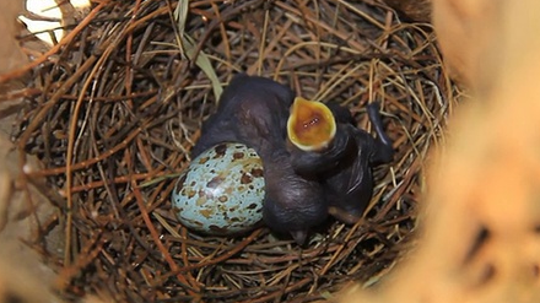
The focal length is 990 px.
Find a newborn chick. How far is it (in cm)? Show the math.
Position in the image: (268, 138)
Edge pixels: (231, 81), (307, 236)
Size in pixels = sqrt((307 - 231)^2 + (236 - 81)^2) = 173 px
Physical size ≈ 4.1 cm
Distance = focal length * physical size / size in pixels = 990 * 4.1 / 173 = 23.5 cm
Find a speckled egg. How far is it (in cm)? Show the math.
Position in the image: (221, 190)
Edge pixels: (185, 226), (257, 153)
Size in pixels = sqrt((257 - 185)^2 + (226 - 153)^2) = 103 px
Physical size ≈ 2.4 cm
Distance = focal length * physical size / size in pixels = 990 * 2.4 / 103 = 23.1 cm
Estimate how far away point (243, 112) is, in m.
0.237
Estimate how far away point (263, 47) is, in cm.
25.5
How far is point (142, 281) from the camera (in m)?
0.233
